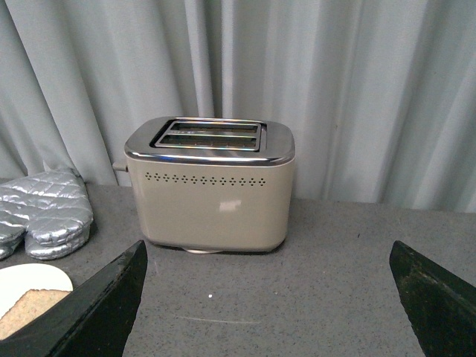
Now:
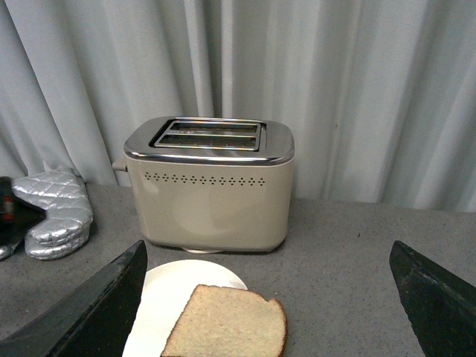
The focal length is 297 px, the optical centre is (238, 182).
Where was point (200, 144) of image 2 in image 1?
[200, 144]
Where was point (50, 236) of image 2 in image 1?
[50, 236]
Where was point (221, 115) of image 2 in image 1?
[221, 116]
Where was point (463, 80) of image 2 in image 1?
[463, 81]
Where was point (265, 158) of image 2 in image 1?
[266, 159]
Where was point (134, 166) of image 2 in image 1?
[135, 167]
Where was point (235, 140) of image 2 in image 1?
[235, 140]
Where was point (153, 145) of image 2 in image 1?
[154, 145]
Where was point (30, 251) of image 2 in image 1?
[30, 250]
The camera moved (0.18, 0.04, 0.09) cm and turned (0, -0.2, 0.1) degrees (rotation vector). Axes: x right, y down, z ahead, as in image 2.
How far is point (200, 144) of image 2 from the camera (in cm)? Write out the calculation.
Same point in image 1: (200, 144)
Lens distortion: small
Without the rotation = (200, 144) rotated by (0, 0.2, -0.1) degrees = (201, 144)
Parallax in x = 201 - 200 = 1 px, too small to triangulate
Depth by eye ≈ 42.8 cm
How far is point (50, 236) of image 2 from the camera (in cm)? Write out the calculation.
Same point in image 1: (50, 236)
Lens distortion: small
Without the rotation = (50, 236) rotated by (0, 0.2, -0.1) degrees = (52, 236)
Parallax in x = 52 - 50 = 2 px, too small to triangulate
Depth by eye ≈ 47.0 cm
